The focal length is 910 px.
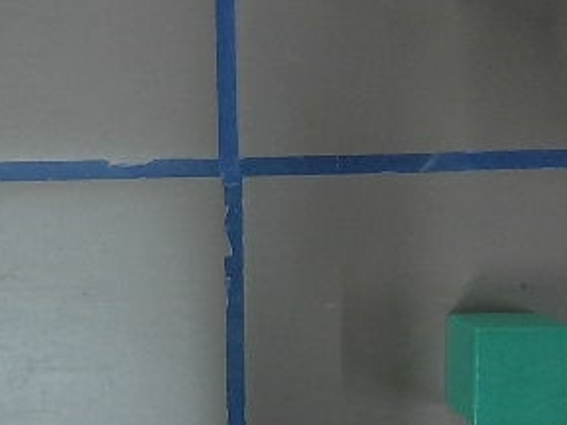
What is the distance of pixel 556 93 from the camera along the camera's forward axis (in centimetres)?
49.4

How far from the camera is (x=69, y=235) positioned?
0.469 m

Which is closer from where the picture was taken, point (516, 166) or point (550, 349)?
point (550, 349)

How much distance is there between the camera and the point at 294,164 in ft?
1.576

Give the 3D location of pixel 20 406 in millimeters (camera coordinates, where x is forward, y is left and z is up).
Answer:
(469, 139, -103)

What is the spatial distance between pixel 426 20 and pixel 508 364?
7.06 inches

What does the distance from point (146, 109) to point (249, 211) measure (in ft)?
0.246

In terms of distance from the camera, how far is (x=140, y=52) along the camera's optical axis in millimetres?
471

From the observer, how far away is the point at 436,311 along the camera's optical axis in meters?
0.490

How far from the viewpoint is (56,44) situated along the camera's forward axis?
0.466 meters

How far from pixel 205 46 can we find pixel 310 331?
158 millimetres

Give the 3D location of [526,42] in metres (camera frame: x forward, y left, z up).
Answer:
(0.491, -0.124, 0.087)

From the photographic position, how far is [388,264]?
1.597 feet

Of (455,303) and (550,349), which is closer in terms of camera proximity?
(550,349)

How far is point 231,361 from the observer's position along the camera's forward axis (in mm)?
480

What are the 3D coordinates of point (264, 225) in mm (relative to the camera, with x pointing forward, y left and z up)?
(480, 10, -7)

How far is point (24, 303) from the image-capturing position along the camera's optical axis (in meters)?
0.468

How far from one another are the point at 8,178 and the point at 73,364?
10.4 centimetres

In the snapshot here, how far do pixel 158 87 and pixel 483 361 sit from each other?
21.2 centimetres

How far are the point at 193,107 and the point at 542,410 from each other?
0.749ft
